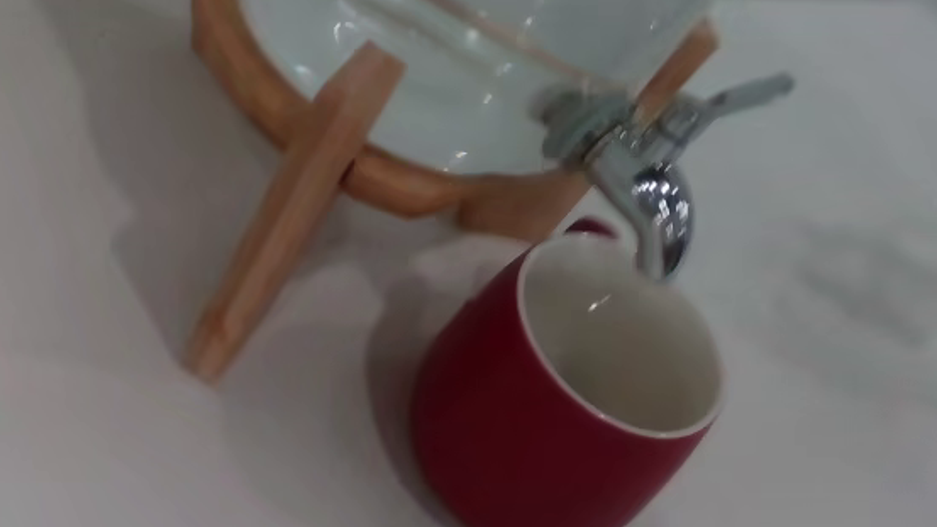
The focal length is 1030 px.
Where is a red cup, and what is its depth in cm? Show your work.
Position in the image: (568, 392)
Edge pixels: (460, 313), (662, 486)
Size in the image = √((662 − 460)² + (486 − 313)²) = 266 px
True size ≈ 8.7 cm
Depth = focal length × true size / size in the image = 1030 × 8.7 / 266 = 33.7 cm
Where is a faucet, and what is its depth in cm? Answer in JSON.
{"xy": [602, 138], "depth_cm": 35.9}
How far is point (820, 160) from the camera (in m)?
0.650
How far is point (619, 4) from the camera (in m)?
0.301
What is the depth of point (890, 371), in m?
0.528
